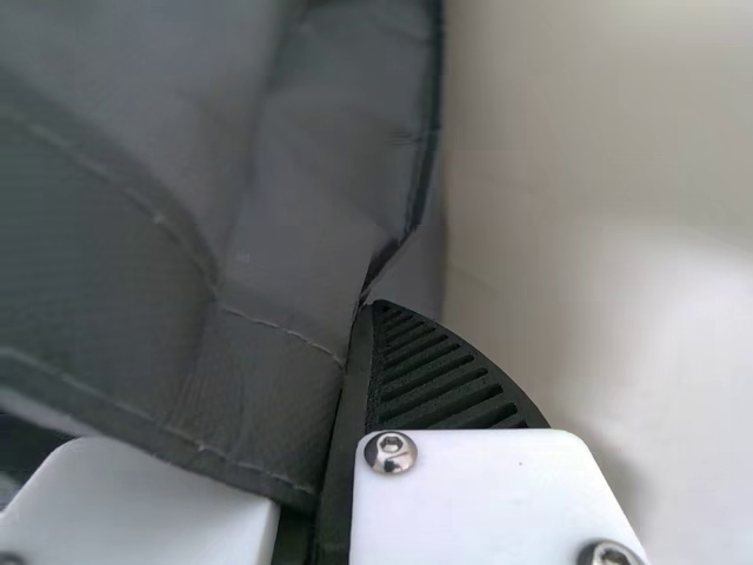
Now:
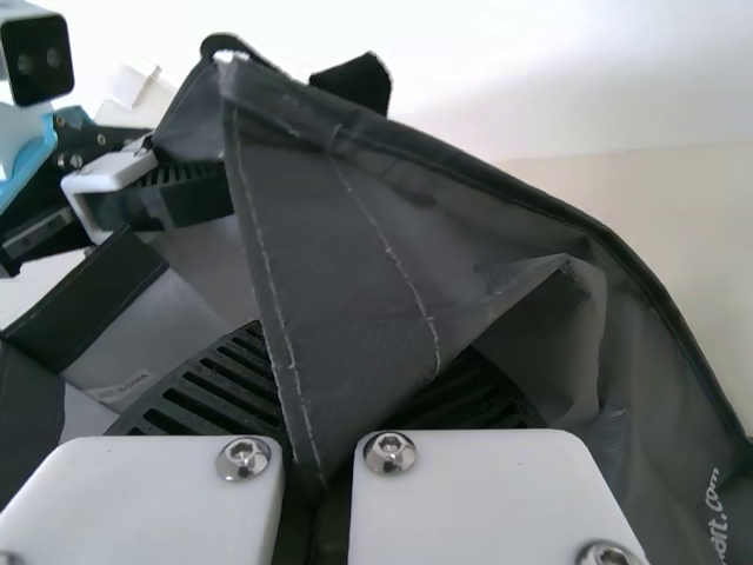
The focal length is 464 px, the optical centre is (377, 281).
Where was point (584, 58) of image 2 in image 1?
out of view
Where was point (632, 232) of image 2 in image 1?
out of view
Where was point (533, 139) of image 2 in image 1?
out of view
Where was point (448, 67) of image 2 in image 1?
out of view
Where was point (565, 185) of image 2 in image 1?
out of view
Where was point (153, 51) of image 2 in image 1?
out of view
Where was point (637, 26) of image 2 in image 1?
out of view
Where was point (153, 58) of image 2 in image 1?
out of view
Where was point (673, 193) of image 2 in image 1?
out of view
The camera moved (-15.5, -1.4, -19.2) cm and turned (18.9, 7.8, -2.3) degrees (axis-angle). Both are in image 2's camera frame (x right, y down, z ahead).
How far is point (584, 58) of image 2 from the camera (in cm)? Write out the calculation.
Match in image 1: out of view, so can't triangulate
Depth ≈ 38.3 cm
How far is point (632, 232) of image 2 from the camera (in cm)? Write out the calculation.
Match in image 1: out of view, so can't triangulate
Depth ≈ 43.8 cm
